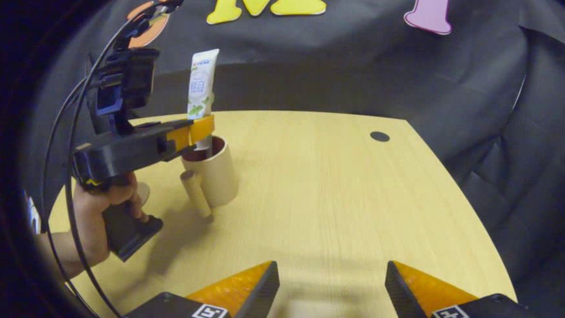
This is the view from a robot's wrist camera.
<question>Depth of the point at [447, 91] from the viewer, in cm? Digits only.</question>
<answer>50.0</answer>
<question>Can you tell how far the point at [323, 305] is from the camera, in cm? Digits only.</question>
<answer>18.3</answer>
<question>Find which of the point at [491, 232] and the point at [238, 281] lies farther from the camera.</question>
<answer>point at [491, 232]</answer>
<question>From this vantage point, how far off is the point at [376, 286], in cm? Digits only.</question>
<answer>19.5</answer>
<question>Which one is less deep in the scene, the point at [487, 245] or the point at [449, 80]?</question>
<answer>point at [487, 245]</answer>
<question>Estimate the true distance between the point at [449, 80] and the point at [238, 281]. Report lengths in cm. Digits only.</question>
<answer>74.4</answer>
